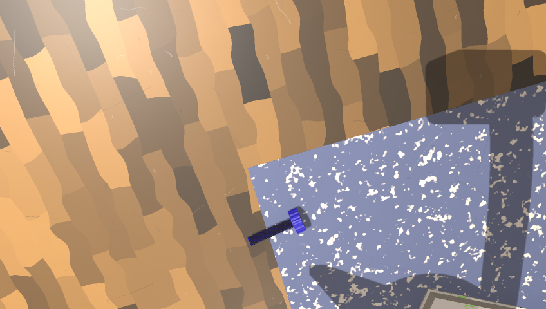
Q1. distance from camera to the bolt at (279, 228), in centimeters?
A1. 23.7 cm

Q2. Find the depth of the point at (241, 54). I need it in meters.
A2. 0.215 m

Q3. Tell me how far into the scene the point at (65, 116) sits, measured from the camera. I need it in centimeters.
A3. 21.5 cm

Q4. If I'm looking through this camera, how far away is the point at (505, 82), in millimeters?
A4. 235 mm

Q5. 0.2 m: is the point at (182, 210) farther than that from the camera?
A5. yes

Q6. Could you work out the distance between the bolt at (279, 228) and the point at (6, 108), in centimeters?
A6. 15.8 cm

